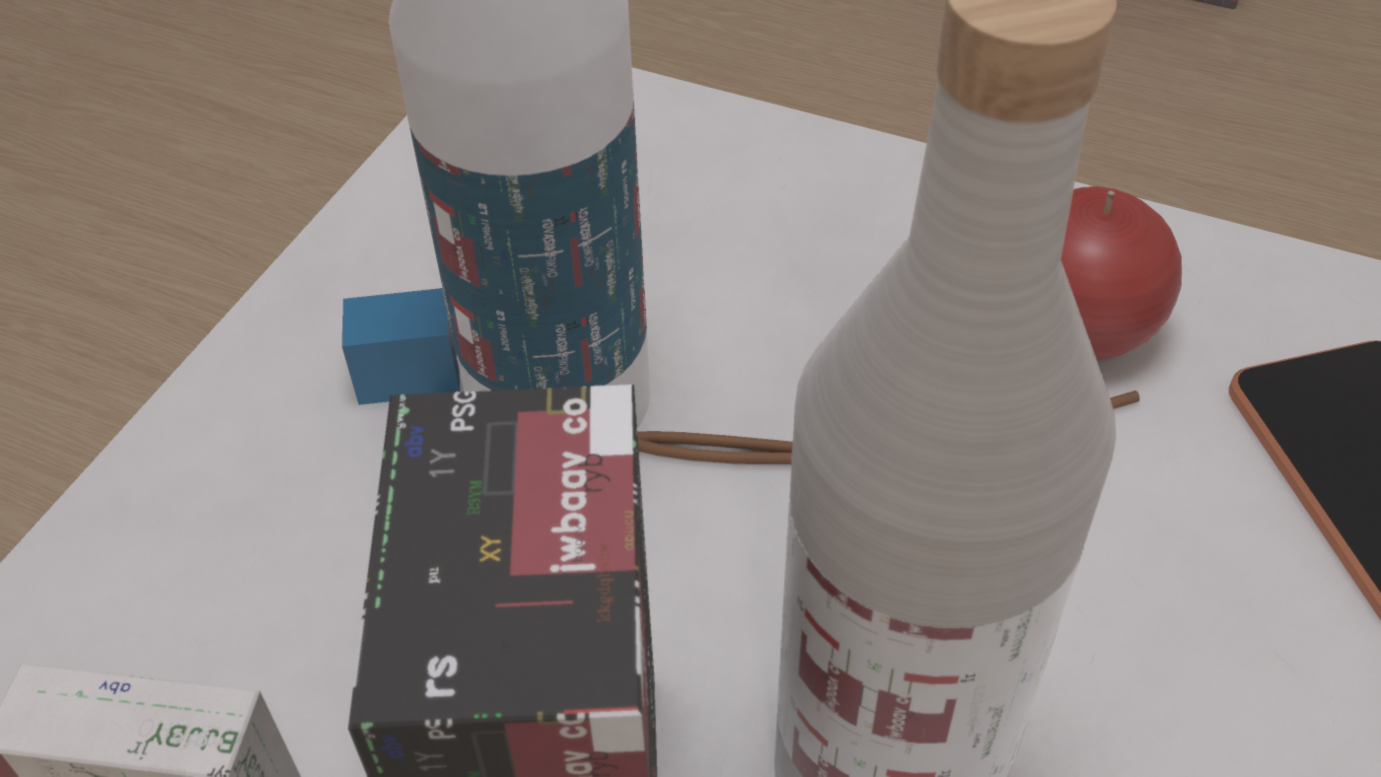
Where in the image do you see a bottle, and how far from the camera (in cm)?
(952,430), 30.9 cm

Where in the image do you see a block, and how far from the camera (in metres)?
[399,345], 0.573 metres

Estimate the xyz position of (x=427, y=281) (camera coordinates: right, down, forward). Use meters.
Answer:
(-0.117, -0.048, 0.644)

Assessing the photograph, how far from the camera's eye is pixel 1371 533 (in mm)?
535

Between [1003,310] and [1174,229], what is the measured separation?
0.40 m

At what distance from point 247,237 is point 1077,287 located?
4.032 ft

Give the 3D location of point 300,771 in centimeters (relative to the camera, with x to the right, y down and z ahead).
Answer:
(-13.2, 13.0, 48.8)

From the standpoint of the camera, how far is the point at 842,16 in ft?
6.10

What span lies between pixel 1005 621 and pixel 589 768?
0.348 ft

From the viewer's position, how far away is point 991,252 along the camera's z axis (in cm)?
28.6

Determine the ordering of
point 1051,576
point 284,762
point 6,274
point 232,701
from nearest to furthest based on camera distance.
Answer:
point 1051,576, point 232,701, point 284,762, point 6,274

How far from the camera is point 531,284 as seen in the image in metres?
0.50

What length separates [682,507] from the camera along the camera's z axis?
559 millimetres

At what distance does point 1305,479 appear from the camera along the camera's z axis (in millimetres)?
552

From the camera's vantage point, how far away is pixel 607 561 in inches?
13.87

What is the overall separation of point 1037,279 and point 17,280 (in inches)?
59.09

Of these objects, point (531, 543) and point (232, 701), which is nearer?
point (531, 543)

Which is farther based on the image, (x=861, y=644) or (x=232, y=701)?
(x=232, y=701)

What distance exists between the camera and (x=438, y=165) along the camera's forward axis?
1.539 ft
